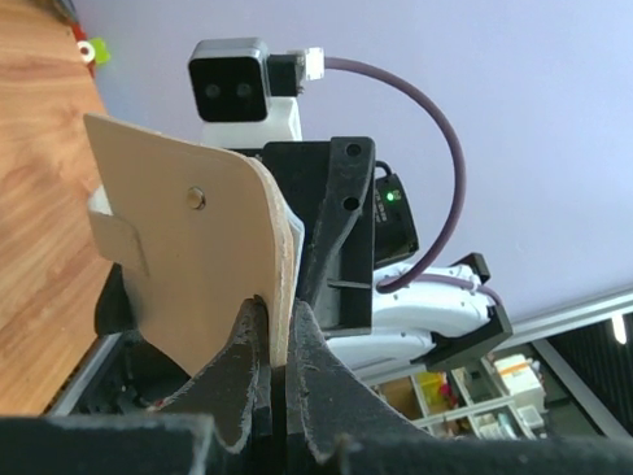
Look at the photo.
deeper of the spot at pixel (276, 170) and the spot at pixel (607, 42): spot at pixel (607, 42)
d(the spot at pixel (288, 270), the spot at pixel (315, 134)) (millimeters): 675
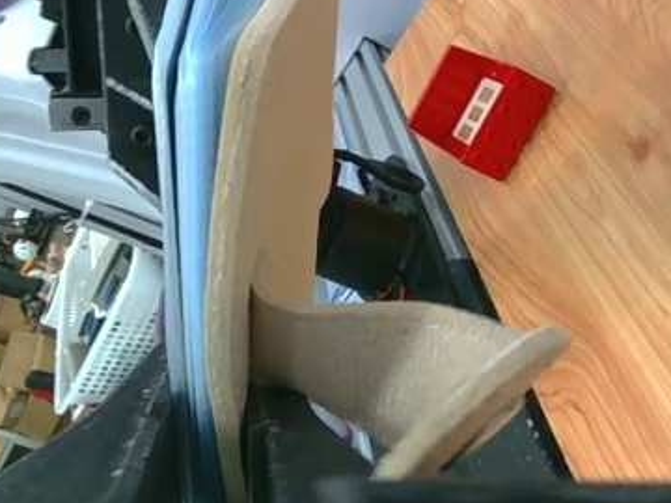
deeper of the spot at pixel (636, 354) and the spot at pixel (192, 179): spot at pixel (636, 354)
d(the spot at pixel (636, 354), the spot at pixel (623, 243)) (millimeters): 60
